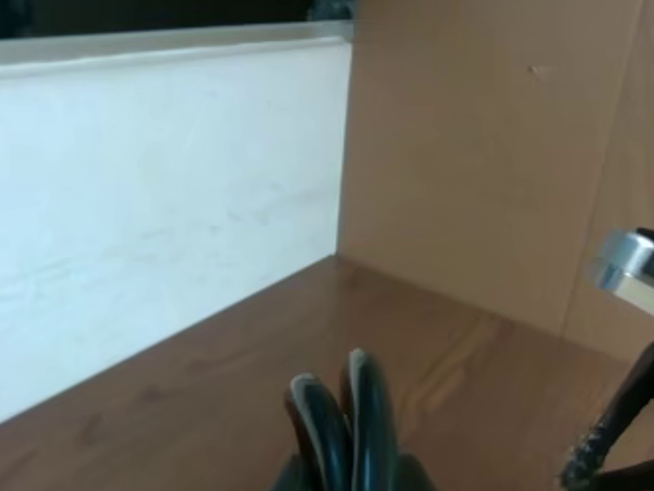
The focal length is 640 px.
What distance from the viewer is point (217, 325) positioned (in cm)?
89.6

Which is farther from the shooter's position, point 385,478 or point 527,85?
point 527,85

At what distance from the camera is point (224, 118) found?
2.725ft

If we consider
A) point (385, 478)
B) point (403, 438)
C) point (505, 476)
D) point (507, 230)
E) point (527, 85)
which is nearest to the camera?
point (385, 478)

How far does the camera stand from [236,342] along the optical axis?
0.856m

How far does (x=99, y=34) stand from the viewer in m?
0.761

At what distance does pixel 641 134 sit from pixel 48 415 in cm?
76.8

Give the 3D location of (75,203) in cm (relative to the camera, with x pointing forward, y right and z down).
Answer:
(69.0, -26.5, -4.4)

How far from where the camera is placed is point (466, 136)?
0.919m

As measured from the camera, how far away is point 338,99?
1.010m

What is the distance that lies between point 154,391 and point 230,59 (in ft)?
1.363

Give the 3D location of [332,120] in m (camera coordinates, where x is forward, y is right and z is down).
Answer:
(1.018, 0.011, -0.196)

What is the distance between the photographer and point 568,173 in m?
0.844

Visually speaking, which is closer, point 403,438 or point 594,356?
point 403,438

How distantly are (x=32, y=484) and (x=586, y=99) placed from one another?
30.04 inches

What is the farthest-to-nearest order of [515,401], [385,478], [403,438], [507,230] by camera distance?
[507,230] > [515,401] > [403,438] > [385,478]

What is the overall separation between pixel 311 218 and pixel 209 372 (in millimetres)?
342

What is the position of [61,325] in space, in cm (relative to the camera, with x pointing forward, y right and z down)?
(71.9, -29.3, 8.9)

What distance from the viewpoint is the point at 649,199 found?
2.594 ft

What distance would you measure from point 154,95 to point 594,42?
1.747ft

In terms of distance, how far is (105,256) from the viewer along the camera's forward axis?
73.9cm

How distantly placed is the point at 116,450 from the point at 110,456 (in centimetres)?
1.0

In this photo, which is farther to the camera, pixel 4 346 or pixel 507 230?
pixel 507 230
